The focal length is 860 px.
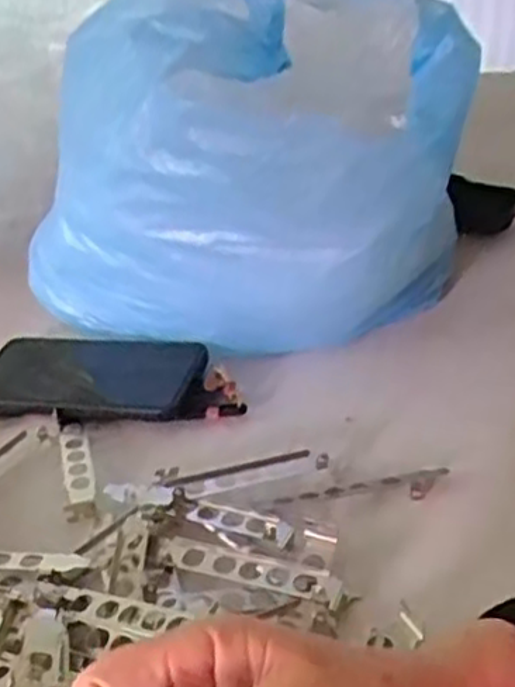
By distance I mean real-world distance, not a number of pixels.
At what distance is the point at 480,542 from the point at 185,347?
24.6 cm

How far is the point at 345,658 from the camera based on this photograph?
27.6 centimetres

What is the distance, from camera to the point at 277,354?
23.78 inches

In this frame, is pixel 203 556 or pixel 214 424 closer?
pixel 203 556

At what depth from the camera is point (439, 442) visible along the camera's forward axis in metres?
0.528

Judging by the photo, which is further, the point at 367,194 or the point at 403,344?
the point at 403,344

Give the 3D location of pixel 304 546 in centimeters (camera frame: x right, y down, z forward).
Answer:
(2.6, 11.0, 46.1)

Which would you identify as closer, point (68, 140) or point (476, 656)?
point (476, 656)

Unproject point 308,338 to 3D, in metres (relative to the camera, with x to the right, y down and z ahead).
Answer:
(0.034, -0.003, 0.591)

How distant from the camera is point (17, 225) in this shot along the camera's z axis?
0.751 meters

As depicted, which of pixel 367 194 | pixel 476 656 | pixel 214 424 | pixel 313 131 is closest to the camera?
pixel 476 656

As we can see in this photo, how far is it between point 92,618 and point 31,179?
0.439 metres

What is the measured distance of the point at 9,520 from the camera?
1.631ft

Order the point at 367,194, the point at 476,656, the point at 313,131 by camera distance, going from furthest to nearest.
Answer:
the point at 367,194 > the point at 313,131 > the point at 476,656

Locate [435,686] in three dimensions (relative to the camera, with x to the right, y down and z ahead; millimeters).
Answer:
(60, 115, 281)

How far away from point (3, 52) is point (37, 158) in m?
0.086

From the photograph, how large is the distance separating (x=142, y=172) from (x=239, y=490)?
19.1 centimetres

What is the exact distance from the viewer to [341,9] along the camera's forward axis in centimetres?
63.8

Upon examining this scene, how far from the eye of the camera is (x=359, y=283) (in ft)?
1.817

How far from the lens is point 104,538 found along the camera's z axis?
1.569 ft

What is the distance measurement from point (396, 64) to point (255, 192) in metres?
0.237

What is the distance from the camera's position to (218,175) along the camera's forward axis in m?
0.479

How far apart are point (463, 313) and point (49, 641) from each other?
38.4cm
